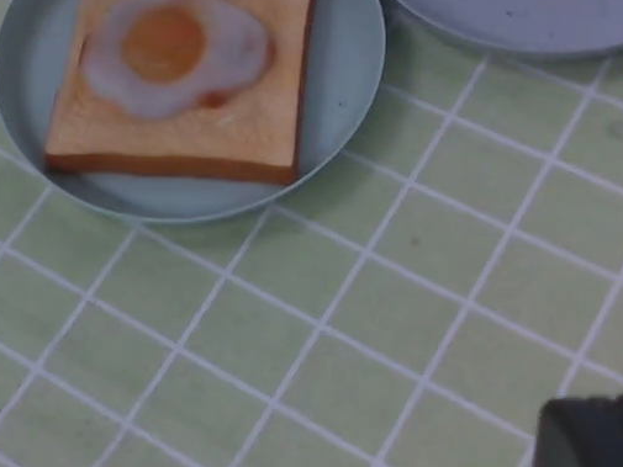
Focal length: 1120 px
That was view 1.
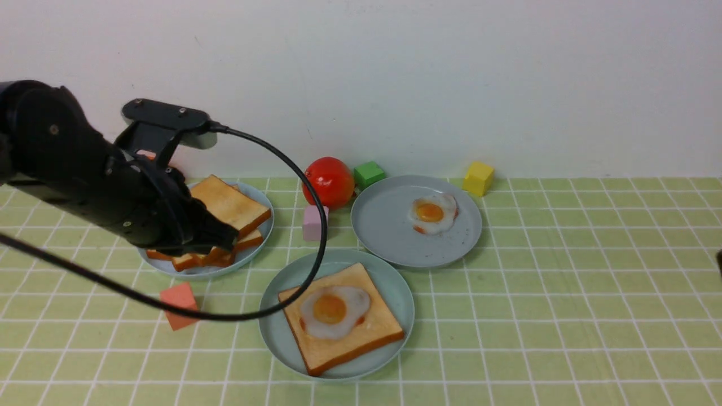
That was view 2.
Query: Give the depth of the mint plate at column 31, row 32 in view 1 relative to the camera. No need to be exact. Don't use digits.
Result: Five hundred forty-one millimetres
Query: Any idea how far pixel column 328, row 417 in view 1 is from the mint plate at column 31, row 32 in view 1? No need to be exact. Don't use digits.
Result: Two hundred forty millimetres
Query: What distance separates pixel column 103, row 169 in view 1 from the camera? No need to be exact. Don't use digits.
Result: Five hundred five millimetres
